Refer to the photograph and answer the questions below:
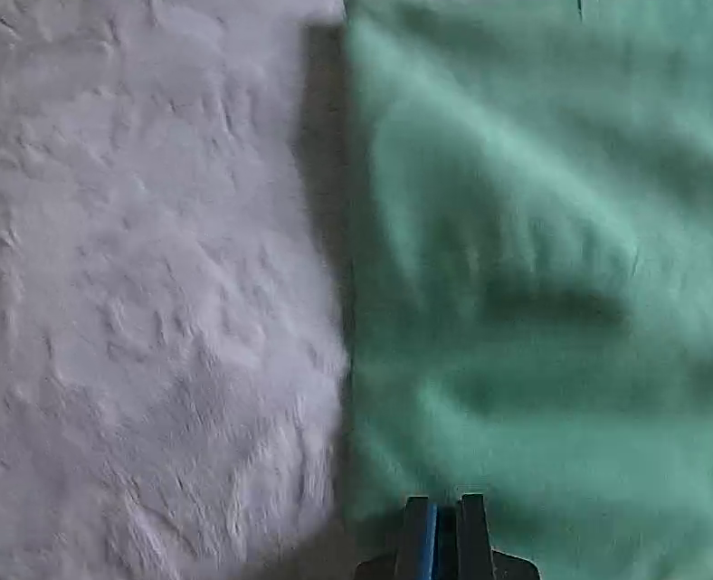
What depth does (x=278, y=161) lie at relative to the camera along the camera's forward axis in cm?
16.2

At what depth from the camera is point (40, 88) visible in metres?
0.161

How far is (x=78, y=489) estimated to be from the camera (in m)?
0.135

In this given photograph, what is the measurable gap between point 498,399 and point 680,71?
145 mm

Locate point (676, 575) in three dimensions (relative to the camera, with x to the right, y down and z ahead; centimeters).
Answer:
(8.1, 7.2, 11.2)

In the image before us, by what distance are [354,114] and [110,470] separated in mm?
123

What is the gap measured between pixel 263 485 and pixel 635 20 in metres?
0.209

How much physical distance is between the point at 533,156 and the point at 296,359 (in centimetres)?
9.3

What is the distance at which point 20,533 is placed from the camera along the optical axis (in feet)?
0.422

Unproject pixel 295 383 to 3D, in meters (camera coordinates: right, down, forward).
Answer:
(-0.016, 0.023, 0.141)

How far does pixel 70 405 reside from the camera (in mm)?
145

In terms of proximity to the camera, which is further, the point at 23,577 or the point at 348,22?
the point at 348,22

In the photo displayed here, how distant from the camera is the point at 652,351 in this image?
14.0 centimetres

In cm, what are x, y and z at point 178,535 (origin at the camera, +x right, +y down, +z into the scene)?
(-4.9, 6.2, 13.1)

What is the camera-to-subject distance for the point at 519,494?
12.2 centimetres

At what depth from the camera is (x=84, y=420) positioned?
0.143m

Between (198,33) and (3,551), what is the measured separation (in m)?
0.166

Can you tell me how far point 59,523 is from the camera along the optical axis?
131 millimetres

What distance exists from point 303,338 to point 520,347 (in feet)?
0.187
